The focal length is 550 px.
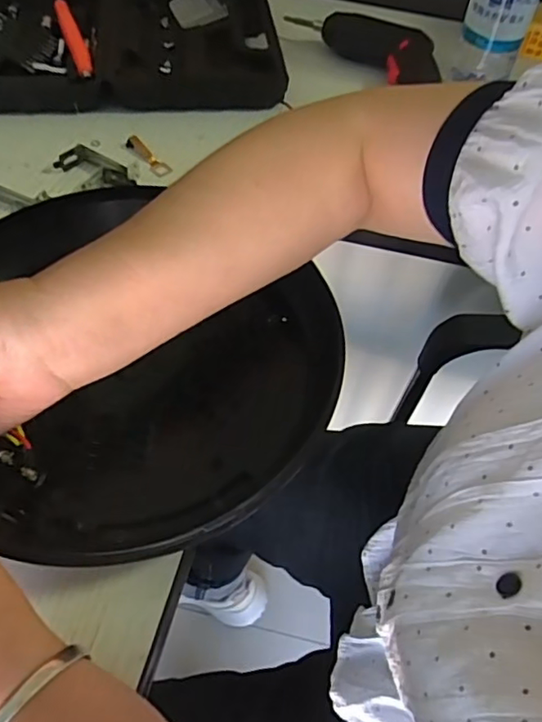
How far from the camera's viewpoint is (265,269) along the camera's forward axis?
0.306 meters

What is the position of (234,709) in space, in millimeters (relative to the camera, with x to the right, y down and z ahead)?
(-31, 297, 483)

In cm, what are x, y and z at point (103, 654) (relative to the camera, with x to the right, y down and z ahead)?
(-8.0, 14.2, 27.6)

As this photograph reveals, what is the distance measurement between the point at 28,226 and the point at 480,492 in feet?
1.061

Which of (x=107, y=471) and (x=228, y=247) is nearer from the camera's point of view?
(x=228, y=247)

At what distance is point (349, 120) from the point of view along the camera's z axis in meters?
0.301

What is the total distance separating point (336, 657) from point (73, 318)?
14.89 inches

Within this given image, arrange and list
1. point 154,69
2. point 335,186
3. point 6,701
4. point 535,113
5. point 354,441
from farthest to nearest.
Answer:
point 354,441 → point 154,69 → point 335,186 → point 535,113 → point 6,701

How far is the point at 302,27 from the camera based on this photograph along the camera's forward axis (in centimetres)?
59.8

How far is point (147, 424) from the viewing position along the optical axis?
33.4cm

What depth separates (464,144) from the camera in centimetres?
26.5

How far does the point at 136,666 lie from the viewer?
273mm

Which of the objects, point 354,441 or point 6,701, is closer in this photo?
point 6,701

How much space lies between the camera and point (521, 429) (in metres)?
0.242

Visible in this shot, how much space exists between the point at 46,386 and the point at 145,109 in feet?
1.186

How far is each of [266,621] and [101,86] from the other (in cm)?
84.7

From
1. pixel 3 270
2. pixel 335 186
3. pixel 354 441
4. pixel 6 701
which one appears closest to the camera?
pixel 6 701

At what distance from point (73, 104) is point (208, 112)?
123mm

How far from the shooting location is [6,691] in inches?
8.40

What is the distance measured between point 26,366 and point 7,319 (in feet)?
0.072

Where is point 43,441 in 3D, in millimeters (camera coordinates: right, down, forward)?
(-124, 44, 311)

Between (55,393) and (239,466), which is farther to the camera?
(239,466)

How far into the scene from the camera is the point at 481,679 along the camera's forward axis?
21.4 cm
